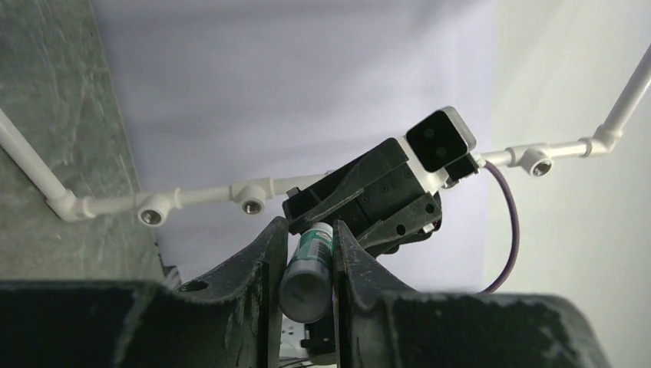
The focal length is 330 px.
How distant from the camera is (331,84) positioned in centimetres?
78.4

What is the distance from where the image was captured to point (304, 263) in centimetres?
12.2

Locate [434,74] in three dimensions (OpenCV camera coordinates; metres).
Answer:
(0.267, -0.270, 0.801)

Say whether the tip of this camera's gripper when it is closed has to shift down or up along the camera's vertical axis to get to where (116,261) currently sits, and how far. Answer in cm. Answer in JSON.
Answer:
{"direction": "down", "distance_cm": 12.8}

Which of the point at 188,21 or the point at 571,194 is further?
the point at 571,194

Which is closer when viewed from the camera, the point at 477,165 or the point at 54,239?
the point at 477,165

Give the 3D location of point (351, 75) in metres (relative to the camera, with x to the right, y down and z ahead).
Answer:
(0.065, -0.262, 0.783)

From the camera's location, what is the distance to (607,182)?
0.988 meters

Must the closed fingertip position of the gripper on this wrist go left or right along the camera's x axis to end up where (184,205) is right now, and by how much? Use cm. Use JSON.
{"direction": "left", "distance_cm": 21.2}

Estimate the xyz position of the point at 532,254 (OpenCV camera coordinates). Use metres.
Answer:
(0.658, 0.216, 1.041)

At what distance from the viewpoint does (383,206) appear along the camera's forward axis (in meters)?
0.251

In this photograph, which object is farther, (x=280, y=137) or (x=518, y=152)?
(x=280, y=137)

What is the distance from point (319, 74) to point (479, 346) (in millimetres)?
796

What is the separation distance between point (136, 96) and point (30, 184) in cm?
35.6

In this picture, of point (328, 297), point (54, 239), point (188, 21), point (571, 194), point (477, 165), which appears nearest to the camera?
point (328, 297)

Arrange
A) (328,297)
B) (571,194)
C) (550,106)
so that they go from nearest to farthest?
(328,297) < (550,106) < (571,194)

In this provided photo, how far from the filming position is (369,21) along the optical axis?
2.475 feet

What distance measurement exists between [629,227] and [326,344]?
109.8 centimetres

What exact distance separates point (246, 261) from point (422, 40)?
813mm

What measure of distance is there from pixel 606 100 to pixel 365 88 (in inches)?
27.09

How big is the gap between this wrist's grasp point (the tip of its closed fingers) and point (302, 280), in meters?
0.036

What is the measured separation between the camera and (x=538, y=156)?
50.3 cm

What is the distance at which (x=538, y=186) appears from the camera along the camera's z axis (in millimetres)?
969

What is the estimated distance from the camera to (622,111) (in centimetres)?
49.3

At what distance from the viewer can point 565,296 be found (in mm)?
1108

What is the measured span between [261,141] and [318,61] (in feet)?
0.759

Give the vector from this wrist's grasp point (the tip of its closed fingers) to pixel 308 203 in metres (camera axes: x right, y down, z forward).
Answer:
(-0.006, -0.004, 0.099)
